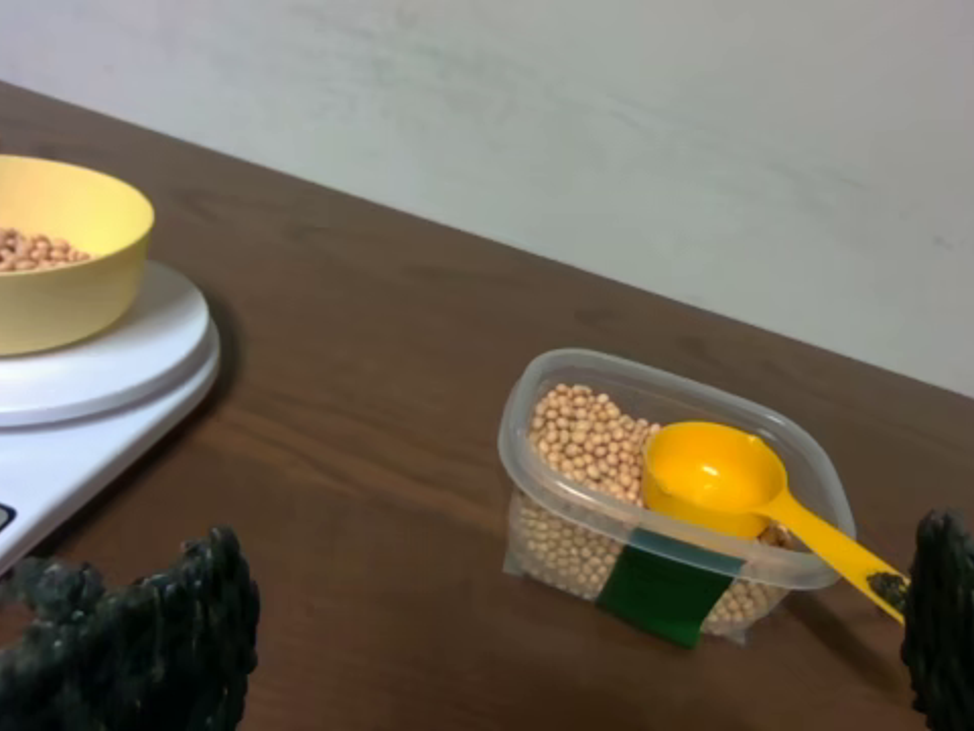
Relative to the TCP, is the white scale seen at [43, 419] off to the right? no
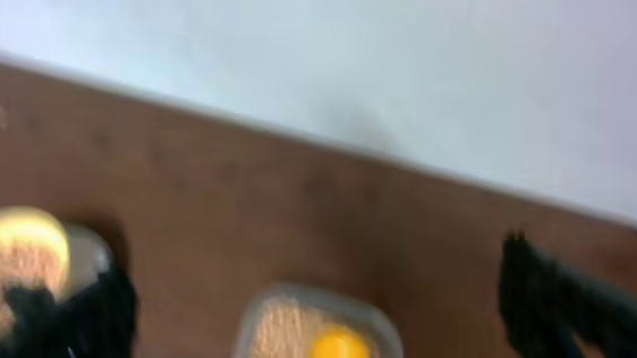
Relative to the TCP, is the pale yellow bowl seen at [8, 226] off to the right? no
